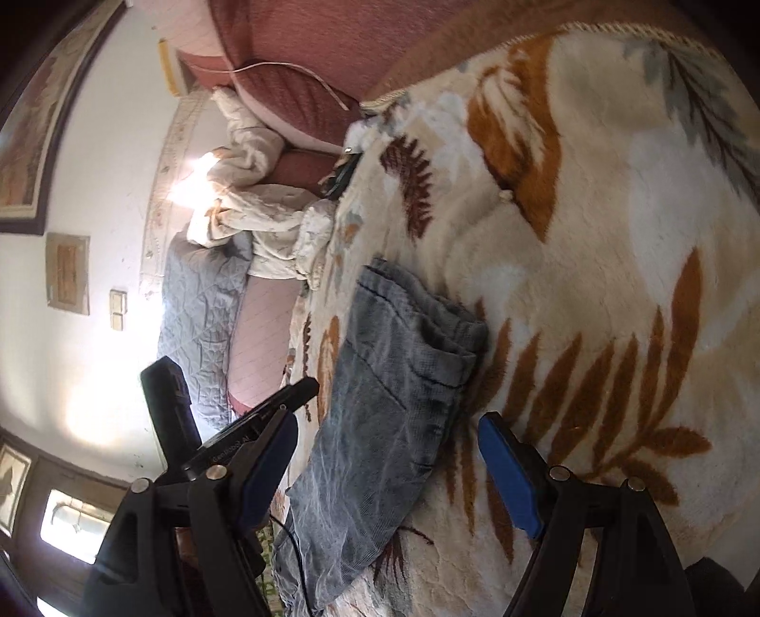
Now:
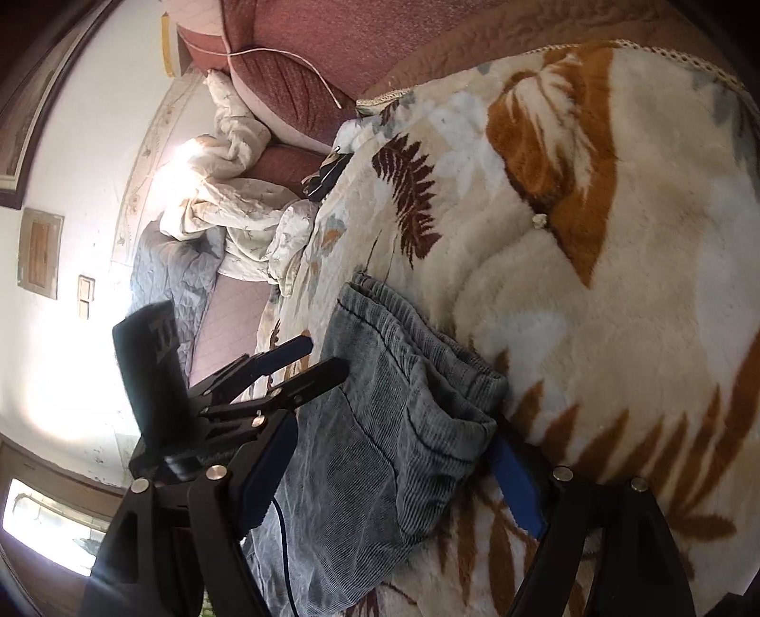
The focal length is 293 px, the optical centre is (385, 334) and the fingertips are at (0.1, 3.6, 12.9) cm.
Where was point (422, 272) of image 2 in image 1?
[422, 249]
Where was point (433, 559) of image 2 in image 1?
[443, 493]
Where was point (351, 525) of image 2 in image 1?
[375, 472]
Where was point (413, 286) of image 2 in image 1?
[418, 262]
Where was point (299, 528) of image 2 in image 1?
[333, 491]
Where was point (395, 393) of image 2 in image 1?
[405, 348]
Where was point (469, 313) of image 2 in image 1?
[454, 274]
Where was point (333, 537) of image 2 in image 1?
[361, 485]
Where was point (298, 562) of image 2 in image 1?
[333, 527]
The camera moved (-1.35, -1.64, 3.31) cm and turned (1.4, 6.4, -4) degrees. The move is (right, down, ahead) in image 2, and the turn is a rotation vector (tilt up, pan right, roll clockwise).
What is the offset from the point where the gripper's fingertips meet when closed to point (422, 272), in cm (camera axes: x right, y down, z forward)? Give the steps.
Match in image 1: (422, 249)
Lens distortion: small
Corrected for the turn = (422, 249) rotated by (-1.4, -6.4, 4) degrees = (394, 259)
Disparity in x = 394 - 422 = -28 px
Pixels from centre = 394 - 385 = 9 px
Depth = (focal length * move right - pixels from centre * move ahead) / disparity = (293 * (-1.35) - 9 * 3.31) / (-28) = (-395.55 - 29.79) / (-28) = -425.34 / (-28) = 15.2 cm
Right of the camera = (x - centre x) * depth / focal length = (422 - 385) * 15.2 / 293 = 1.9 cm
Down from the camera = (y - centre y) * depth / focal length = (272 - 334) * 15.2 / 293 = -3.2 cm
From the fingertips = (right, down, depth) - fingertips = (1.9, -3.2, 15.2) - (0.1, 3.6, 12.9) = (1.8, -6.8, 2.3) cm
Between the fingers? no
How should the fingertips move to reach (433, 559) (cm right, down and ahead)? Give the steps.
Match in image 1: (443, 493)
Lens distortion: too large to triangulate
Depth: about 10.9 cm
Right of the camera: about 2.3 cm
Down from the camera: about 10.9 cm
From the fingertips = (right, down, depth) - fingertips = (2.3, 10.9, 10.9) - (0.1, 3.6, 12.9) = (2.2, 7.3, -2.0) cm
Between the fingers? no
